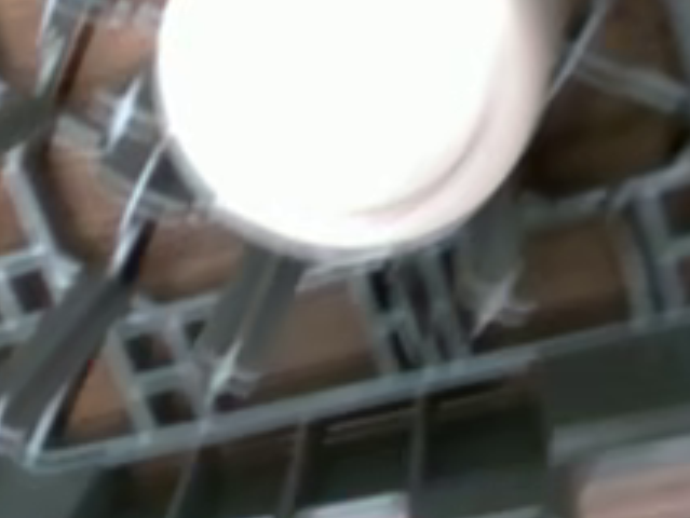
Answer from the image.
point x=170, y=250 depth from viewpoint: 0.286 m
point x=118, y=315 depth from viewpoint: 0.273 m
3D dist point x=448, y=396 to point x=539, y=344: 0.026 m
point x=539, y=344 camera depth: 0.277 m
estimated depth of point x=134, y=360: 0.289 m
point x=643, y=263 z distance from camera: 0.267 m
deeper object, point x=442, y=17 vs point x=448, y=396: point x=448, y=396
